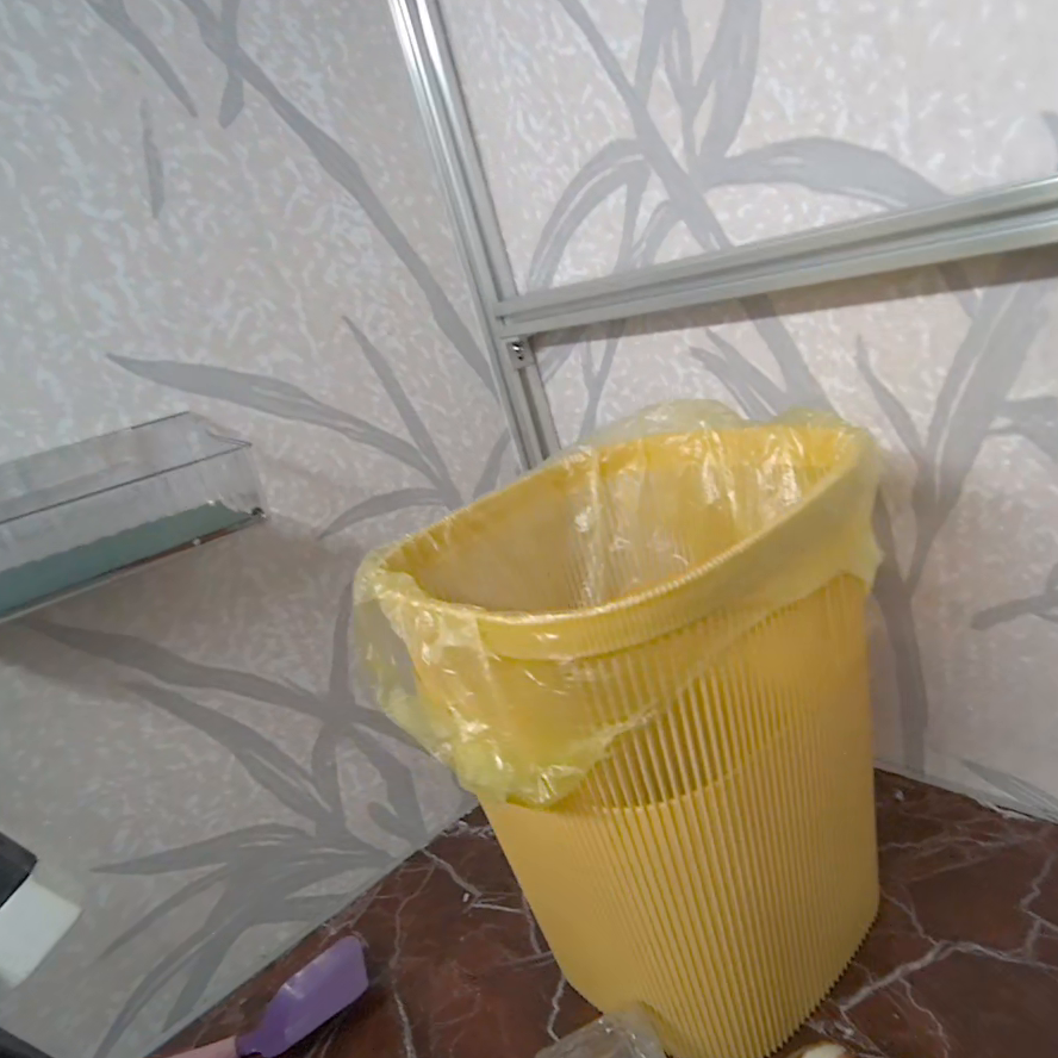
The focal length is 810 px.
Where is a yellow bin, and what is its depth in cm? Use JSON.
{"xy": [616, 632], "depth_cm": 33.4}
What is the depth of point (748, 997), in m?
0.457
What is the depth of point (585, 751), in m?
0.358
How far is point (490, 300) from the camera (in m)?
0.778
